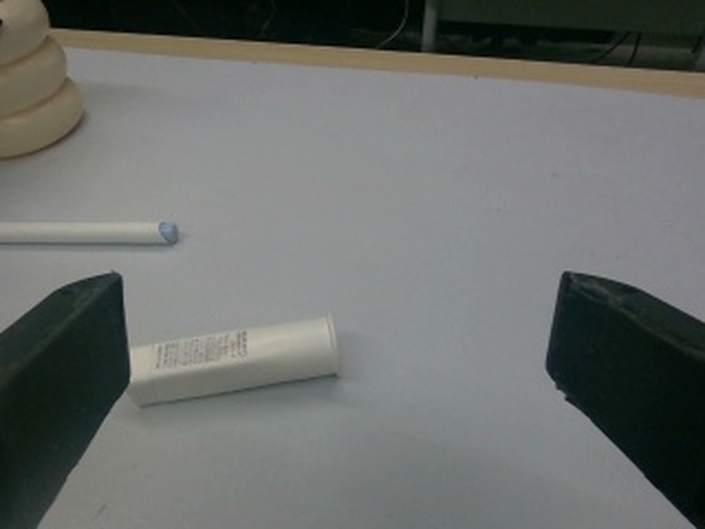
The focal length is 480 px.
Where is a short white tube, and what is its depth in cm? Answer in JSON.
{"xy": [232, 360], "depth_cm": 19.1}
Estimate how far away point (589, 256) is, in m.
0.238
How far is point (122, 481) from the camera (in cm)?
18.2
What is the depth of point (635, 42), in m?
1.535
